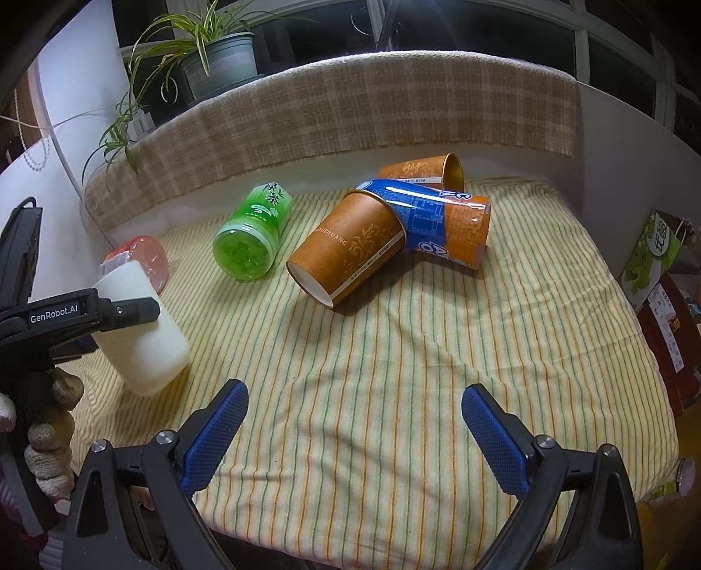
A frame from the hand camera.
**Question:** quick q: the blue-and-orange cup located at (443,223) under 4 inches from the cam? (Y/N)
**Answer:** N

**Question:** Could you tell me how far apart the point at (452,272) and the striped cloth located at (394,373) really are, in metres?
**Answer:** 0.111 metres

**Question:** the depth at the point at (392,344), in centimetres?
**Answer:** 19.6 centimetres

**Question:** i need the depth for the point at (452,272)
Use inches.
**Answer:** 9.1 inches

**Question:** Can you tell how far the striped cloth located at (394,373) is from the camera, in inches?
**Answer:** 7.1 inches

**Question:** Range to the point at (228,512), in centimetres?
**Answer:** 12.7 centimetres

